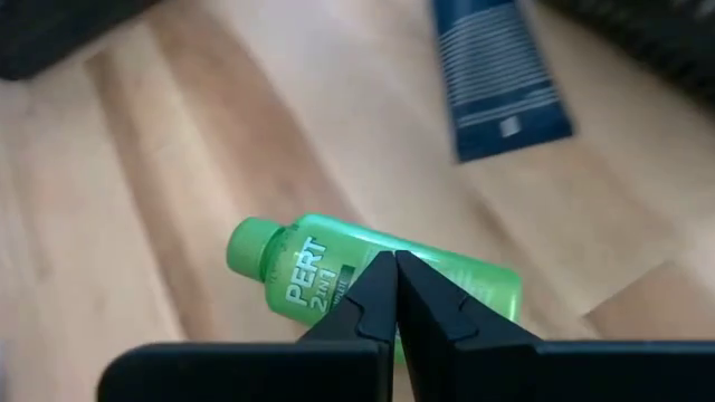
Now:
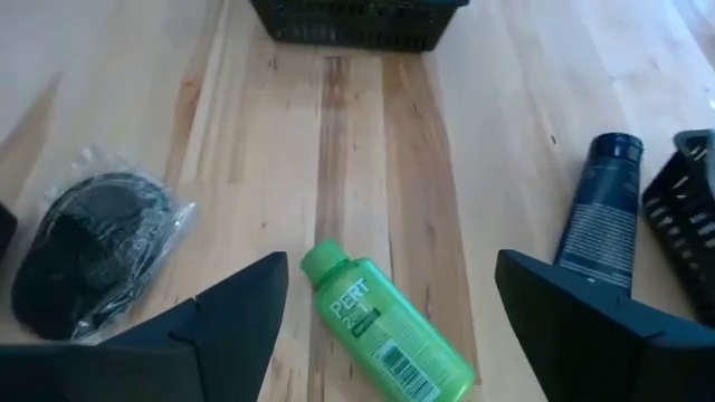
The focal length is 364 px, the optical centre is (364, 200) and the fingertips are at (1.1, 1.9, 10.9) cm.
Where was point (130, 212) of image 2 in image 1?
out of view
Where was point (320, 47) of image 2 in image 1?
[73, 56]
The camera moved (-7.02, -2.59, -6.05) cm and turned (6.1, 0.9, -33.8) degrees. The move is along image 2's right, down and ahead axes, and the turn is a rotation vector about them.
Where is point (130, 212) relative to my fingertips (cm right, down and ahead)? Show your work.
Match in image 1: out of view, so can't triangulate
Depth ≈ 20.3 cm
Right of the camera ≈ -13.2 cm
Down from the camera ≈ 0.7 cm
Offset = (right, down, depth) - fingertips = (-13.2, 0.7, 20.3) - (1.1, 1.9, 10.9) = (-14.3, -1.2, 9.4) cm
Between the fingers? no
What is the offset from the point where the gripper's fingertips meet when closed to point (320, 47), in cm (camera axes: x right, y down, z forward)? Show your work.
Match in image 1: (73, 56)
Lens distortion: small
Without the rotation = (73, 56) rotated by (-6.1, -0.9, 33.8) degrees = (194, -35)
Disparity in x = 194 - 320 = -126 px
Pixels from centre = 194 - 364 = -170 px
Depth = (focal length × move right - pixels from centre × move ahead) / disparity = (364 × (-7.02) - (-170) × (-6.05)) / (-126) = (-2555.28 - 1028.5) / (-126) = -3583.78 / (-126) = 28.4 cm
Right of the camera = (x - centre x) × depth / focal length = (320 - 364) × 28.4 / 364 = -3.4 cm
Down from the camera = (y - centre y) × depth / focal length = (47 - 200) × 28.4 / 364 = -11.9 cm
Offset = (right, down, depth) - fingertips = (-3.4, -11.9, 28.4) - (1.1, 1.9, 10.9) = (-4.5, -13.8, 17.5) cm
Between the fingers? no
